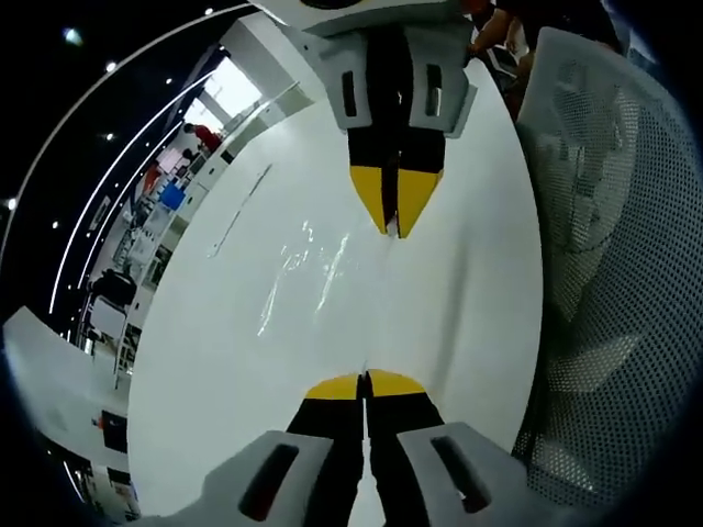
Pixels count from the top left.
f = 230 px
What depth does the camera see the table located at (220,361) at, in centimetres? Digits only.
28.6
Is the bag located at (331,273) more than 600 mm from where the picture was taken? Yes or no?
No
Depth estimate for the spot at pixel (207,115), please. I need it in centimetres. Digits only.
419.1
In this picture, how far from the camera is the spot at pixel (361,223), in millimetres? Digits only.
275
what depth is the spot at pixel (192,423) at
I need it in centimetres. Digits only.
25.4
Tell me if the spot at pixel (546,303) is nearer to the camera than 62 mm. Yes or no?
No
